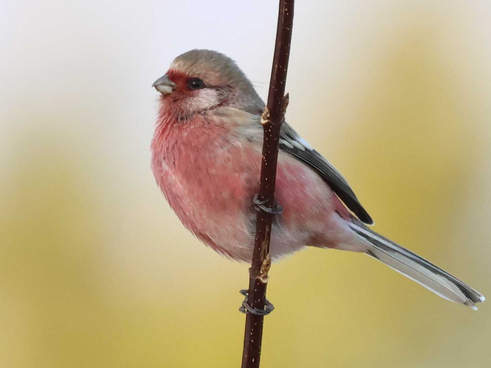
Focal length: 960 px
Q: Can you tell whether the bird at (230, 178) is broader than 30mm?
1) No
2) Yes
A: 2
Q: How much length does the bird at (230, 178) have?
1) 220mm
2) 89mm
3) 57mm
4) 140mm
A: 4
